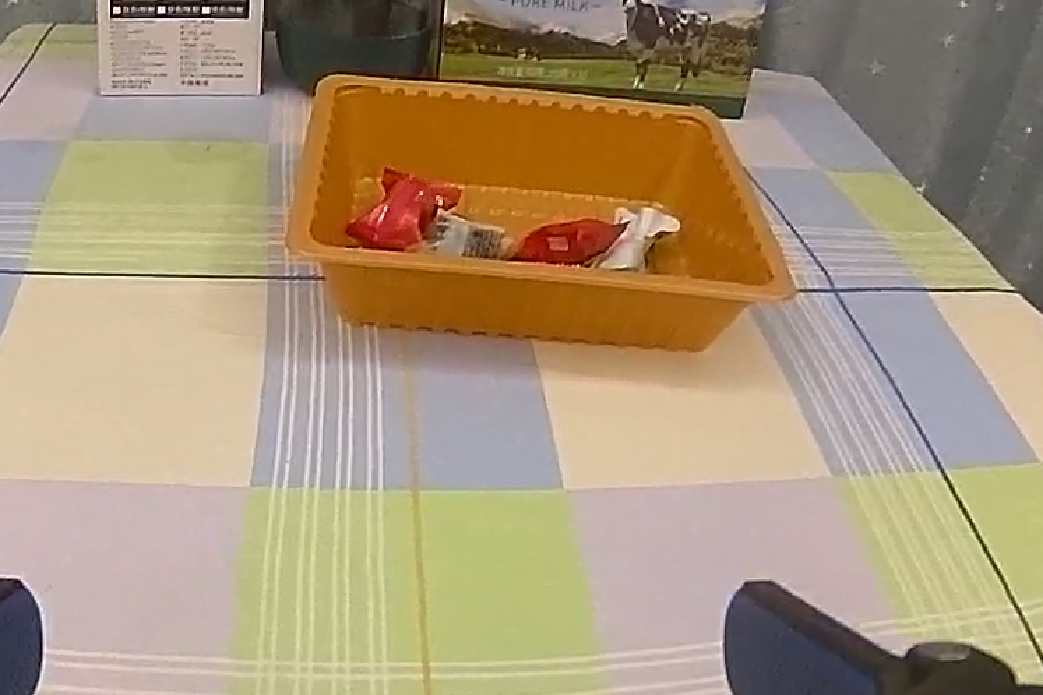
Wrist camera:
Any idea how wide the orange tray is? Give it in centimeters.

about 27 cm

Between the orange tray near (532, 155) and the red candy near (408, 205), how far is it? Give it in centimeters.

about 12 cm

What distance is the orange tray from the camera at? Give it in centimeters.

about 70 cm

